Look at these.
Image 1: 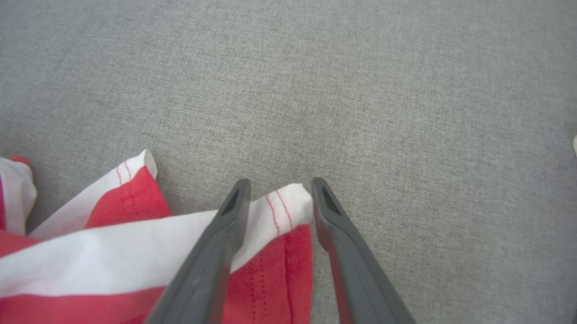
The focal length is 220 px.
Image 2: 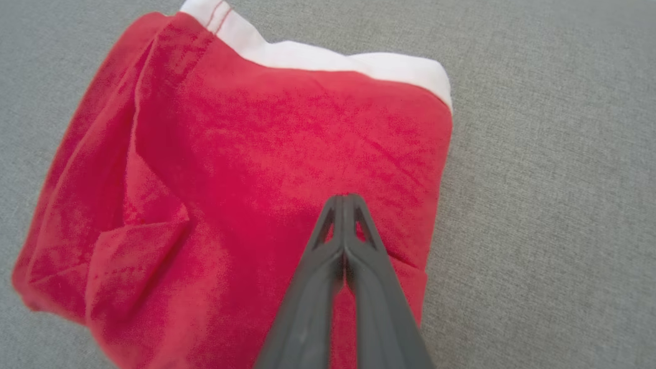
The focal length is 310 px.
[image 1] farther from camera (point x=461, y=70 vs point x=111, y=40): point x=111, y=40
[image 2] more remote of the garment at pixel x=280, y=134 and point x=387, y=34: point x=387, y=34
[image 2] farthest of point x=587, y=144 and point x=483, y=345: point x=587, y=144
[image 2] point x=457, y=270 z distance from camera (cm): 14
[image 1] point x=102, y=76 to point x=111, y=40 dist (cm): 3
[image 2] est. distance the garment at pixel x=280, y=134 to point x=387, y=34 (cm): 11
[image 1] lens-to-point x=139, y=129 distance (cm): 13
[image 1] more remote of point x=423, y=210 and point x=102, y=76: point x=102, y=76
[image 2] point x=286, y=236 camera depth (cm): 13
